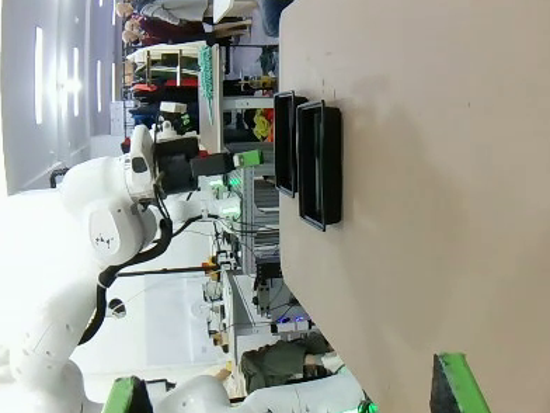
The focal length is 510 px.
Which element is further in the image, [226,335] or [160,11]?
[160,11]

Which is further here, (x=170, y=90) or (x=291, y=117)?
(x=170, y=90)

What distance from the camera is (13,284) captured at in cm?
410.9

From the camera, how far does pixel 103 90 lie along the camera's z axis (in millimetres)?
6968

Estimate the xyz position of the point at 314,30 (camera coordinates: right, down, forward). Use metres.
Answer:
(0.063, -0.295, 0.814)

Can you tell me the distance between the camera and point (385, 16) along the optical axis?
550 mm

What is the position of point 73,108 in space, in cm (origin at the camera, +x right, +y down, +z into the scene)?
(-262.1, -128.5, 618.4)

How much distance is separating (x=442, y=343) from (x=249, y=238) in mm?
2275

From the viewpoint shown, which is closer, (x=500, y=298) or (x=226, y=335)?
(x=500, y=298)

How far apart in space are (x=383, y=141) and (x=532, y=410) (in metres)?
0.350

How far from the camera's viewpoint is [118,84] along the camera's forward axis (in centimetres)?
699.8

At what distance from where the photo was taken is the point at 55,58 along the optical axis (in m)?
5.403

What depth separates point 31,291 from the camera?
13.685 feet

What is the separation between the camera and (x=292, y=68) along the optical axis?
3.181 feet

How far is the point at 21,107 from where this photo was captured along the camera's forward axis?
4.378 meters

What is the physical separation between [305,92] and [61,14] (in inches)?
223.05

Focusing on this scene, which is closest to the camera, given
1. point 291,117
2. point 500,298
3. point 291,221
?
point 500,298

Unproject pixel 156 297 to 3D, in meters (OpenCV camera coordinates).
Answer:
(-0.691, 0.515, 2.853)

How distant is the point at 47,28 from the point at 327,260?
5.325 meters

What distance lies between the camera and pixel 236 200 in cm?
279.1

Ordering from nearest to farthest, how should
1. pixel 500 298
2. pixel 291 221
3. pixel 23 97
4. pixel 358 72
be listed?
pixel 500 298, pixel 358 72, pixel 291 221, pixel 23 97

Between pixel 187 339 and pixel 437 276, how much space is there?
7.948ft

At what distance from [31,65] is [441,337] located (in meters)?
5.116
